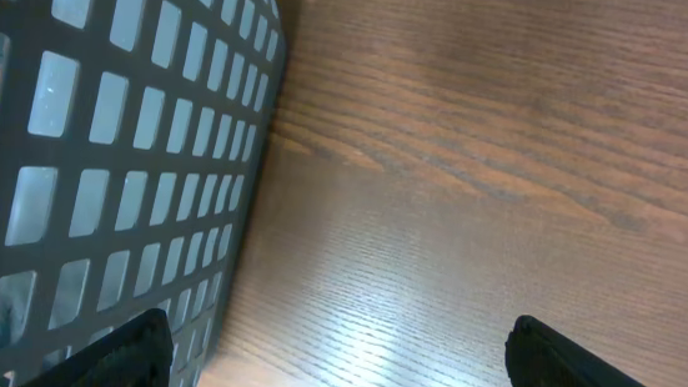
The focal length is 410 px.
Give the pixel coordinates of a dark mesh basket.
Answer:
(106, 156)

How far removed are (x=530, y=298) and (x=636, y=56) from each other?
0.182 metres

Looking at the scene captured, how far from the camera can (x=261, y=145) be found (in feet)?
1.071

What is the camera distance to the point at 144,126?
171 mm

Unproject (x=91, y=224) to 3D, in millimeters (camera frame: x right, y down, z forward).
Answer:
(-98, 12, 156)

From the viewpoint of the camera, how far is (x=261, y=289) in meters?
0.341

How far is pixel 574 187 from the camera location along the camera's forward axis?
0.925 feet

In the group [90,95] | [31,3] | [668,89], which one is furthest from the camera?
[668,89]

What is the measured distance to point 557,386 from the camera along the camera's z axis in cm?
7.6

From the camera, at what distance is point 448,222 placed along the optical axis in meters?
0.303

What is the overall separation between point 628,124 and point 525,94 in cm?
7.0

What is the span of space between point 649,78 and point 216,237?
312 mm

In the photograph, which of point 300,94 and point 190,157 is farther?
point 300,94

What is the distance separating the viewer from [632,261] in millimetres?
273

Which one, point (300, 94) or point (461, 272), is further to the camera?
point (300, 94)

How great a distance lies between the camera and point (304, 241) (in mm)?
331

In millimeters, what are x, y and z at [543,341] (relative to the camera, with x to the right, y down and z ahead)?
(40, 30, 80)

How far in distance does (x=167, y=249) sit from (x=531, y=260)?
0.240 metres
